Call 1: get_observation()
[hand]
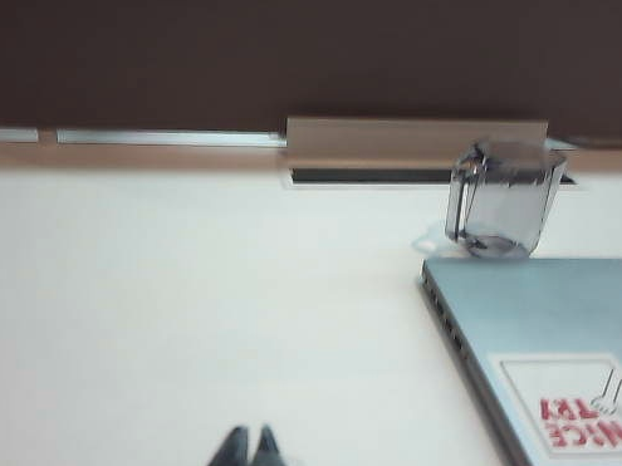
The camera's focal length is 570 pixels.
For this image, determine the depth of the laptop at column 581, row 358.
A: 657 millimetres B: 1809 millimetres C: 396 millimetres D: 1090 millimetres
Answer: C: 396 millimetres
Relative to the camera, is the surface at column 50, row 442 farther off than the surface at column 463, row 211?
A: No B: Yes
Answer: A: No
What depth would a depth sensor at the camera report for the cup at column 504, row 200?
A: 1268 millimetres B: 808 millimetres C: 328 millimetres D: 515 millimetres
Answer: D: 515 millimetres
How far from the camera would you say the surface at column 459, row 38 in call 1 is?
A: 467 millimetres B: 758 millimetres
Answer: B: 758 millimetres
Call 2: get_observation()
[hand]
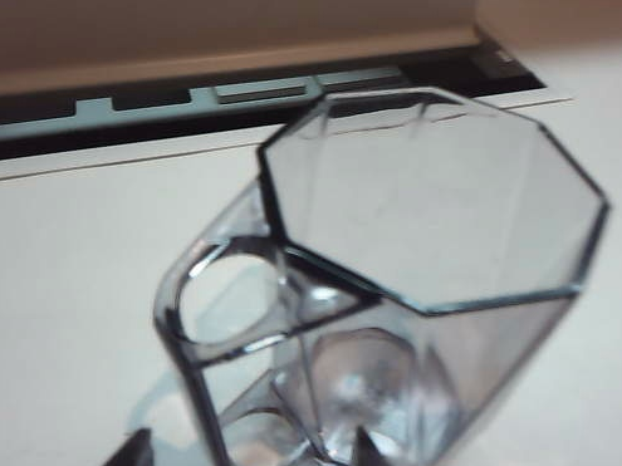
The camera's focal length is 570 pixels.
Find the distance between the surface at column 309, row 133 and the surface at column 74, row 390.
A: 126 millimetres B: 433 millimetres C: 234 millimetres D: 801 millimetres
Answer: A: 126 millimetres
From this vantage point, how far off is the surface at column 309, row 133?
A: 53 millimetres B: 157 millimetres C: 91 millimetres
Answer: B: 157 millimetres
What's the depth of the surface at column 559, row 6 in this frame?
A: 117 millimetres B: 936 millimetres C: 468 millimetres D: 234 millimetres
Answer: C: 468 millimetres
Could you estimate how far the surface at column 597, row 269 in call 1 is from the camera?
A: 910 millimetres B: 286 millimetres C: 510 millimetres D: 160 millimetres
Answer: C: 510 millimetres
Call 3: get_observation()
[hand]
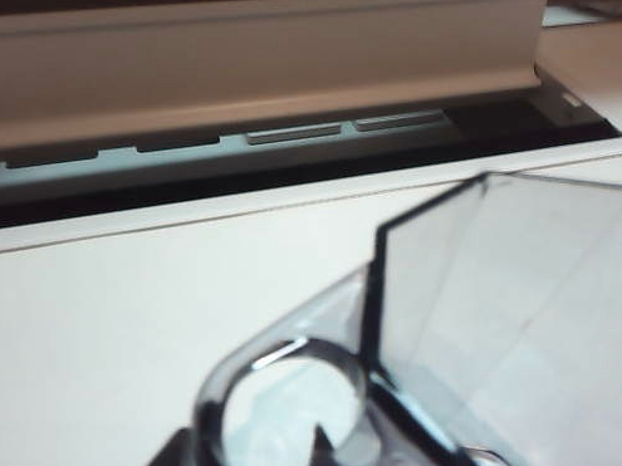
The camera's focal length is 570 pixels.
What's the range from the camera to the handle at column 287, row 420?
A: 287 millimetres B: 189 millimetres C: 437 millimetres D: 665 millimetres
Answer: B: 189 millimetres
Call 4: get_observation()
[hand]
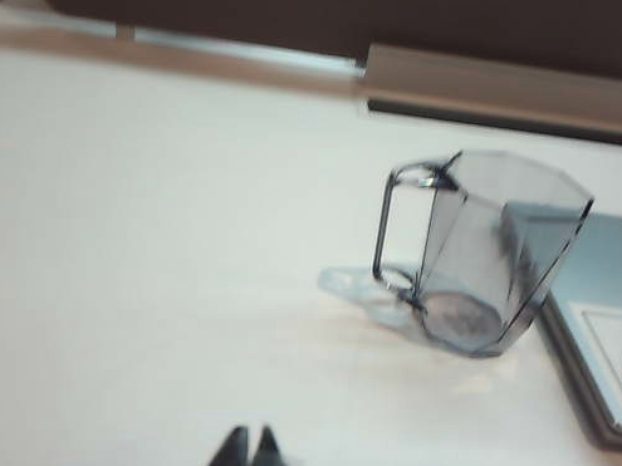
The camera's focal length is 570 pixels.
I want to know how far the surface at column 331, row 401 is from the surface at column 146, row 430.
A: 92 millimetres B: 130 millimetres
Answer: A: 92 millimetres
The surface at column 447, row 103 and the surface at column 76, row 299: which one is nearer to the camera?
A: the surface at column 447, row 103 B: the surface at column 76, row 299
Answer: B: the surface at column 76, row 299
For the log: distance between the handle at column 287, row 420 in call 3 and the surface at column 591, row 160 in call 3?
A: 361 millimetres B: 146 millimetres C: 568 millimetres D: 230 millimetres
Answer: D: 230 millimetres
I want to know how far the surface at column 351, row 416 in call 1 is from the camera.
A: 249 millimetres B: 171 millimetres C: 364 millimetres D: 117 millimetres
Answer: C: 364 millimetres
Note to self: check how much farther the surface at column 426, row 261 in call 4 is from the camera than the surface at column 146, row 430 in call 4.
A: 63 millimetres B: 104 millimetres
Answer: A: 63 millimetres
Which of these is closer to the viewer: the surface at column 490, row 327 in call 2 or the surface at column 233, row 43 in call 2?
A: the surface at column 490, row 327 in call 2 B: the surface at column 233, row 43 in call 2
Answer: A: the surface at column 490, row 327 in call 2
